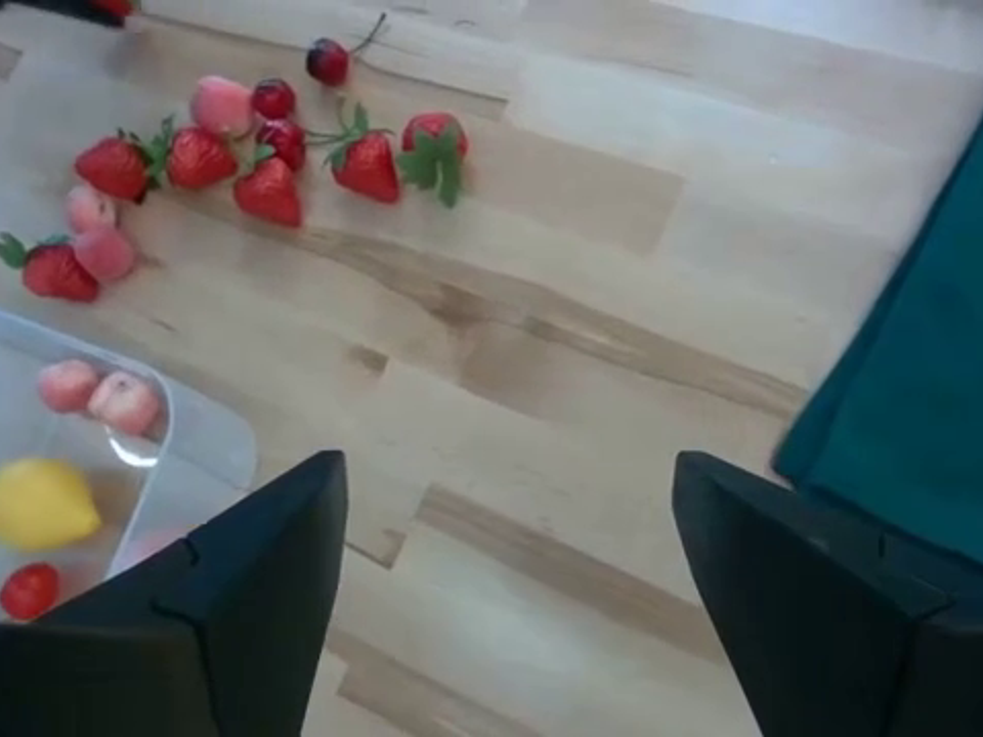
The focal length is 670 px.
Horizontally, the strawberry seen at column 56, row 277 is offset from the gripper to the left.
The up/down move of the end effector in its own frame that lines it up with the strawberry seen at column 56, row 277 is 2 cm down.
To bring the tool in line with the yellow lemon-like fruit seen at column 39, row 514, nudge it left.
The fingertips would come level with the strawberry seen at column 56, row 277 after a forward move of 24 cm.
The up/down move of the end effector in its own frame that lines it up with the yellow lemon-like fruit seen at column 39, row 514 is 11 cm down.
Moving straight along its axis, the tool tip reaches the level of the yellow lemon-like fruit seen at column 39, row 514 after 16 cm.
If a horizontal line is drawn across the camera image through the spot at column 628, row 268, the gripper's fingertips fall below it.
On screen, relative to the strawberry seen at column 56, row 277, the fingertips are lower.
